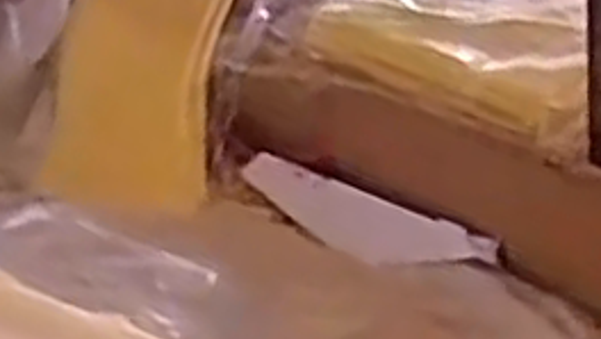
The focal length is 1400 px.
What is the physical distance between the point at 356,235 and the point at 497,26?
150mm

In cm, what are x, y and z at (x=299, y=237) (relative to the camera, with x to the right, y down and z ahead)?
(0.0, 4.1, 84.9)

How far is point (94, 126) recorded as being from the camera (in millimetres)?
946

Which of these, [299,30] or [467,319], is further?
[299,30]

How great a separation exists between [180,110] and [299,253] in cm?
14.8

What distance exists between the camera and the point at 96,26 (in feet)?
3.063

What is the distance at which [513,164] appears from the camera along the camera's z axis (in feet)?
2.335

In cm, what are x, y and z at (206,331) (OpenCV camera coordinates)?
(-4.7, 8.0, 71.4)

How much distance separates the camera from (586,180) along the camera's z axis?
66.7 cm

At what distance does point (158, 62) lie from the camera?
919 millimetres

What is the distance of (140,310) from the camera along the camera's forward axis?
0.727 meters

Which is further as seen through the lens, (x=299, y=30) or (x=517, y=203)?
(x=299, y=30)

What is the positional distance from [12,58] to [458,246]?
0.340 meters

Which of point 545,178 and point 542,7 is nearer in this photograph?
point 545,178

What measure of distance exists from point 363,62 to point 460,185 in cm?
12.0

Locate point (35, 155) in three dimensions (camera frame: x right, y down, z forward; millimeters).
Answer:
(-176, -10, 962)

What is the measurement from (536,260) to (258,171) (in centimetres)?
22.0

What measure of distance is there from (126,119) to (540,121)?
305 millimetres

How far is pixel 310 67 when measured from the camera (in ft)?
2.841

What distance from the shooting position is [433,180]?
0.780m

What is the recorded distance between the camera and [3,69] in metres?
0.950
